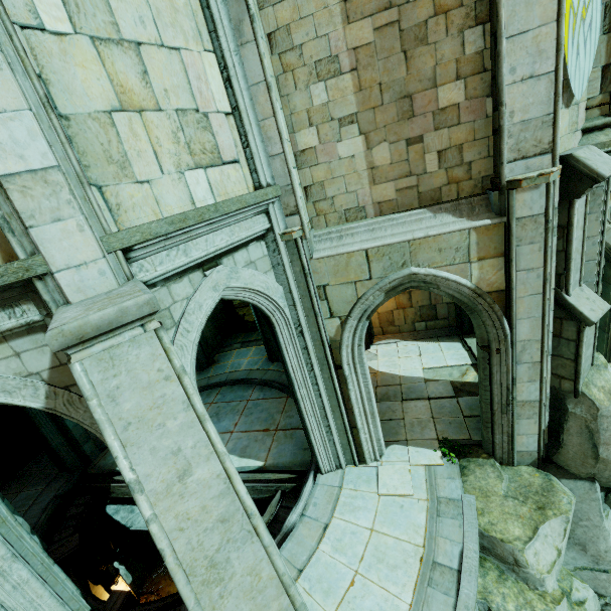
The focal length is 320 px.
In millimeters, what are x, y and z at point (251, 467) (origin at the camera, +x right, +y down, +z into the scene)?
(-1600, 4761, 9391)

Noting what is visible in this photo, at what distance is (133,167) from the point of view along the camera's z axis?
4122 mm

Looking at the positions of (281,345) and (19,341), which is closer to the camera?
(19,341)

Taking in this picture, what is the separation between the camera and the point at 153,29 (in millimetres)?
4312

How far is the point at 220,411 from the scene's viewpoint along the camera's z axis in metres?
12.1

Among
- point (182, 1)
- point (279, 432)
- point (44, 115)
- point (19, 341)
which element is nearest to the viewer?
point (44, 115)

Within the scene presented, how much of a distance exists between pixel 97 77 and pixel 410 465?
9.42m

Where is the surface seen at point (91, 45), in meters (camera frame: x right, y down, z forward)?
(-2.47, -2.99, 3.72)

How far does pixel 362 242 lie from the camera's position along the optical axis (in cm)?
619

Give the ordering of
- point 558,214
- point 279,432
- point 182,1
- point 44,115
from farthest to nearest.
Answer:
point 279,432 → point 558,214 → point 182,1 → point 44,115

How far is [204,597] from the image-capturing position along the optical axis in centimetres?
270

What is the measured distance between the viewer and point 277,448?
975 cm

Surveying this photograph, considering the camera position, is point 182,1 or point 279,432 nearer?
point 182,1

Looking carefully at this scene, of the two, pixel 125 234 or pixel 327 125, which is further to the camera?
pixel 327 125

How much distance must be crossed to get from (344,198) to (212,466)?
5213mm

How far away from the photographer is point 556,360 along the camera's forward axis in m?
6.86

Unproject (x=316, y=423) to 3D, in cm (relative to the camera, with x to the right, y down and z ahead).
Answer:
(27, 289, 785)

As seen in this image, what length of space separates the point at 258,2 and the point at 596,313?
811 centimetres

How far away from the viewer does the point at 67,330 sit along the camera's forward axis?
8.64 ft

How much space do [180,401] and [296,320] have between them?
403 centimetres

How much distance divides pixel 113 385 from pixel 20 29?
3.66m

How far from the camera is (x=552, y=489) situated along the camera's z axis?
6.79 meters

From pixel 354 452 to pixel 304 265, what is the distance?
5.10 meters
